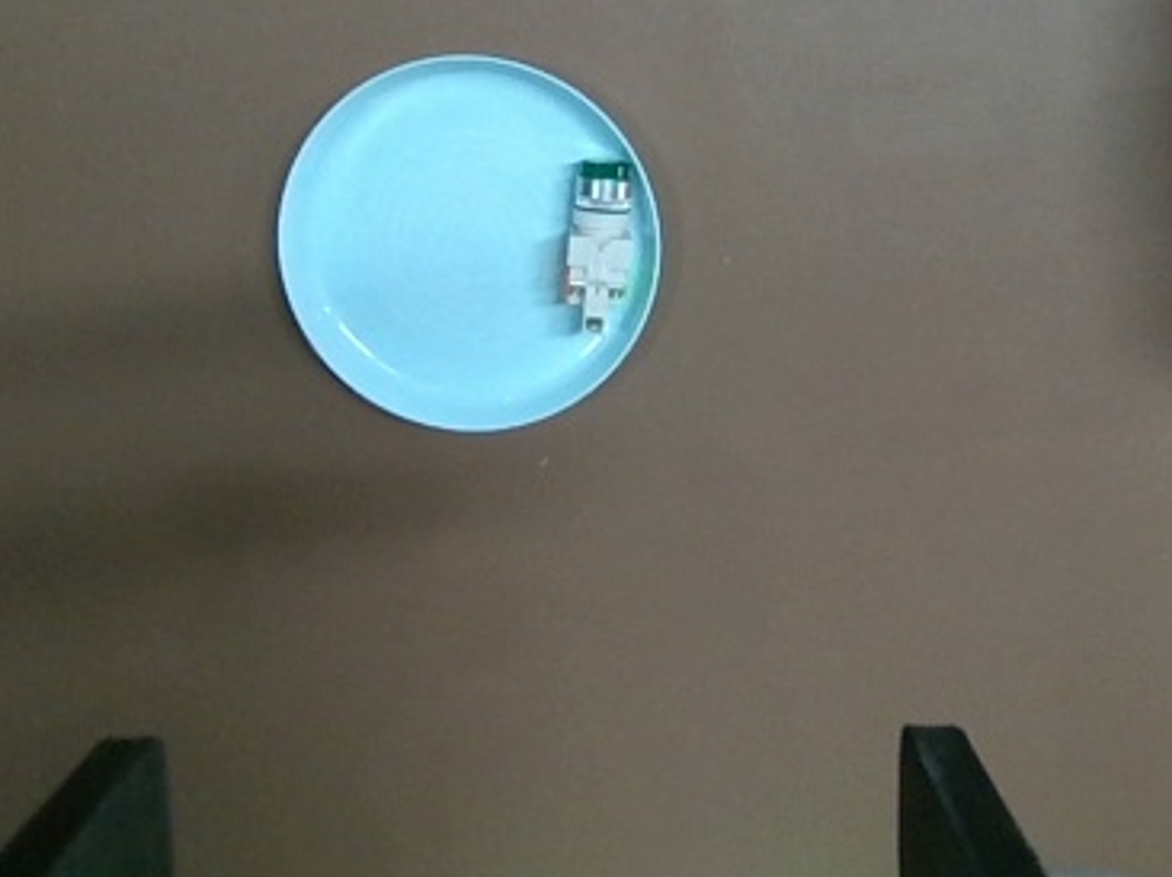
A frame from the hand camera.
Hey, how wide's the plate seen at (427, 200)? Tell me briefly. 19cm wide.
